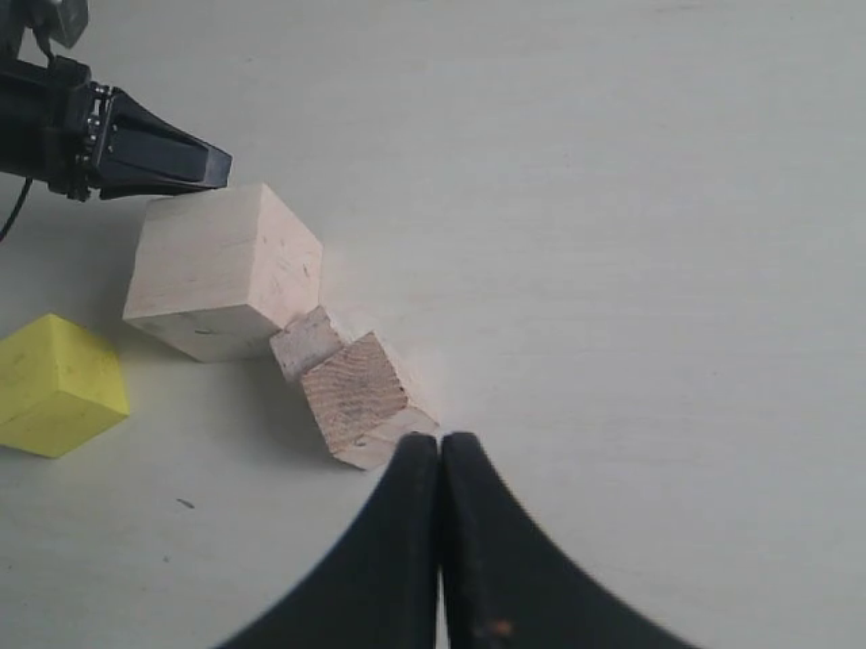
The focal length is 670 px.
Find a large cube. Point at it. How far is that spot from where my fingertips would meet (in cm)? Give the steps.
Where the fingertips would meet: at (439, 485), depth ≈ 12.0 cm
Large cube: at (61, 381), depth ≈ 40.0 cm
Forward = object depth − fingertip depth = 40.0 − 12.0 = 28.0 cm
Right of the fingertips ≈ -22.1 cm
Down from the fingertips ≈ 1.6 cm
Total distance = √(forward² + right² + down²) = √(28.0² + (-22.1)² + 1.6²) = 35.7 cm
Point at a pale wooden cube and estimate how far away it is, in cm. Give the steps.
Location: (226, 273)
Edge pixels: (137, 252), (318, 290)
Size in the image = √((318 − 137)² + (290 − 252)²) = 185 px
True size ≈ 10.9 cm
Depth = focal length × true size ÷ size in the image = 670 × 10.9 ÷ 185 = 39.5 cm
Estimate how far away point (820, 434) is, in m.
0.318
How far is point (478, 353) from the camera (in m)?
0.389
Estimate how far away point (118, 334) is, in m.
0.481
